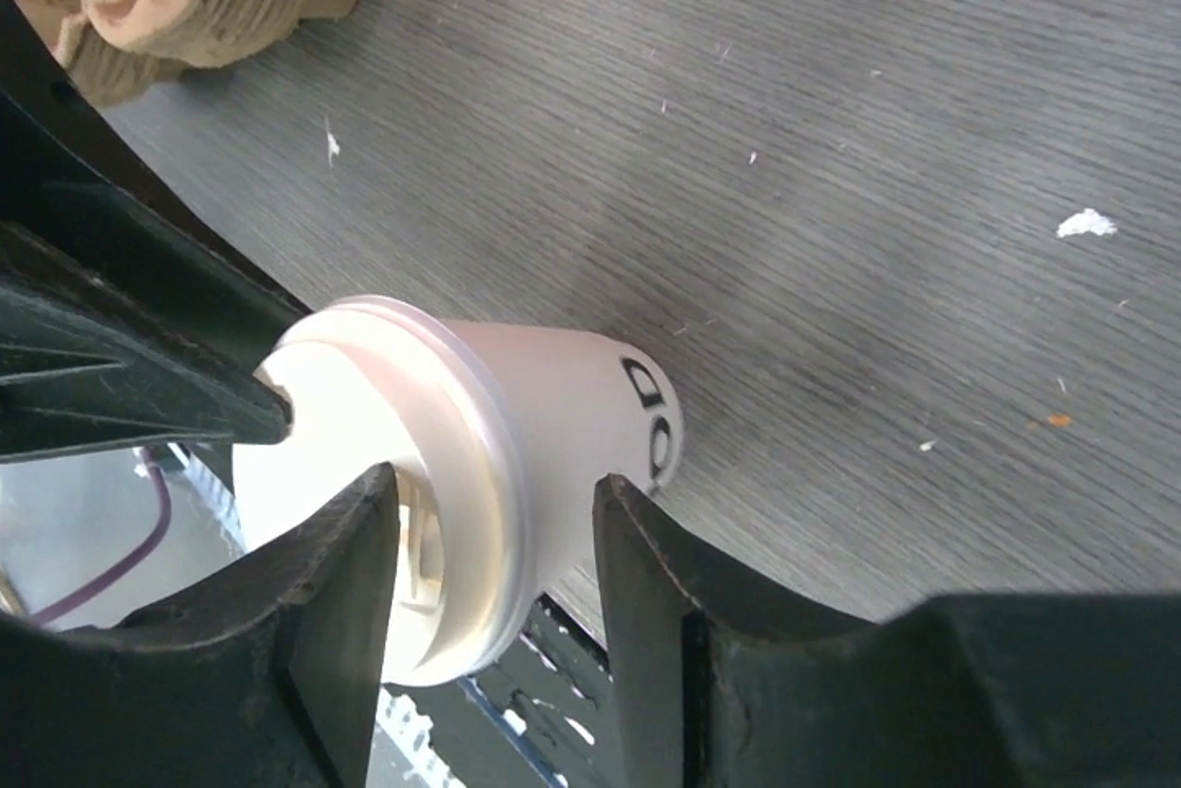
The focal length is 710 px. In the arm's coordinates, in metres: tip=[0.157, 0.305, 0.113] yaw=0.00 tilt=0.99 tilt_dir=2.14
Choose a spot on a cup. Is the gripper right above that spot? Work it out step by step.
Cup: at (507, 411)
Going straight down, the gripper lands at: (497, 489)
Offset right in the image ≈ 0.005 m
Offset up in the image ≈ 0.017 m
Image right, in the arm's axes = (cos(yaw), sin(yaw)) = (cos(0.00), sin(0.00)) = (1.000, 0.000)
Image up, in the arm's axes = (-sin(yaw), cos(yaw)) = (0.000, 1.000)
Move = offset right · image right + offset up · image up = 0.005 · (1.000, 0.000) + 0.017 · (0.000, 1.000) = (0.005, 0.017) m
Target = tip + move = (0.157, 0.305) + (0.005, 0.017) = (0.162, 0.322) m
Length of the move = √(0.005² + 0.017²) = 0.018 m
Lined up (within 0.02 m)? 0.018 < 0.02, so yes
